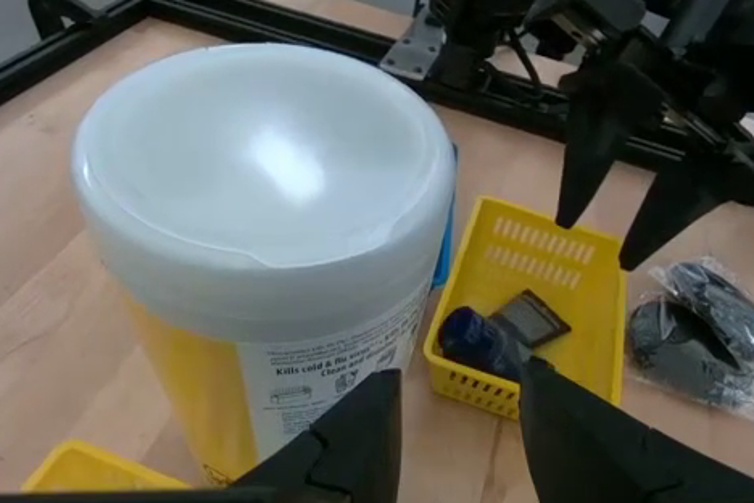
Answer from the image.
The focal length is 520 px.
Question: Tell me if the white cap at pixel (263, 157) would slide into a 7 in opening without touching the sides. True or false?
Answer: True

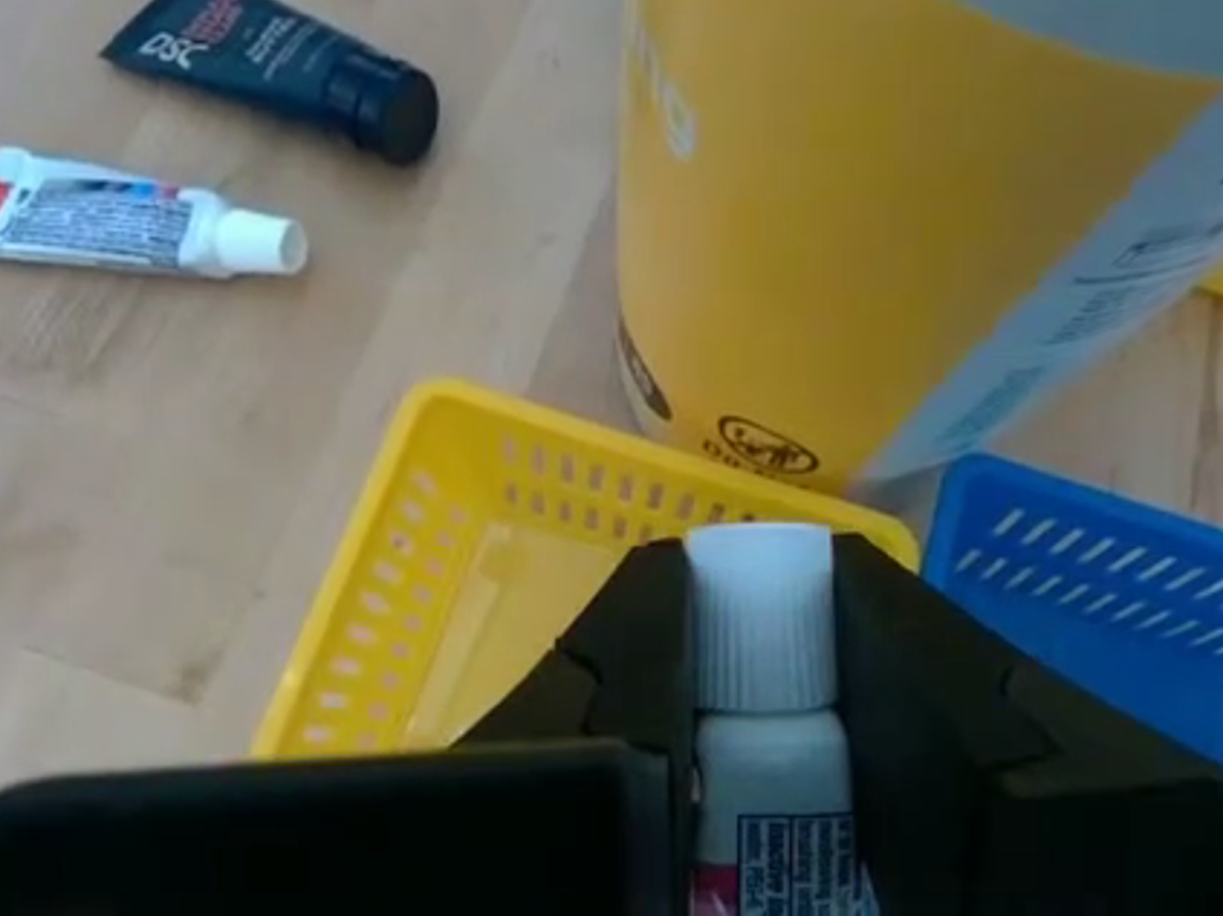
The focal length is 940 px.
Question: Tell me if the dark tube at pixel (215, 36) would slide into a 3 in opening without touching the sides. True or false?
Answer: True

